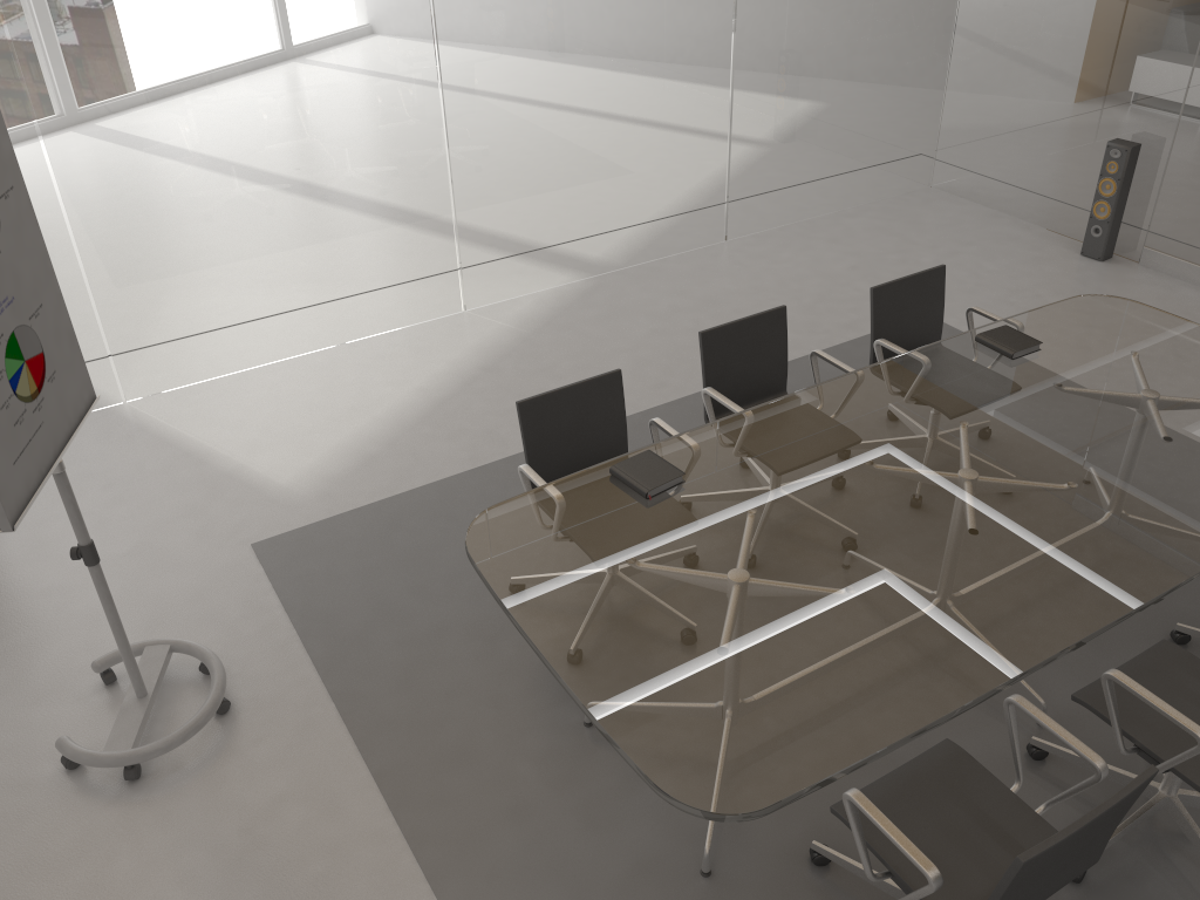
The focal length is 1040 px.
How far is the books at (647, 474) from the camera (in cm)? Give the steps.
Edge pixels: (610, 468), (684, 480)
True size ≈ 23.6 cm
Size in the image = √((684 − 610)² + (480 − 468)²) = 75 px
Depth = focal length × true size ÷ size in the image = 1040 × 23.6 ÷ 75 = 327.3 cm
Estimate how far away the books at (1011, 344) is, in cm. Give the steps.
Edge pixels: (974, 338), (1040, 343)
True size ≈ 25.4 cm
Size in the image = √((1040 − 974)² + (343 − 338)²) = 66 px
Depth = focal length × true size ÷ size in the image = 1040 × 25.4 ÷ 66 = 400.2 cm
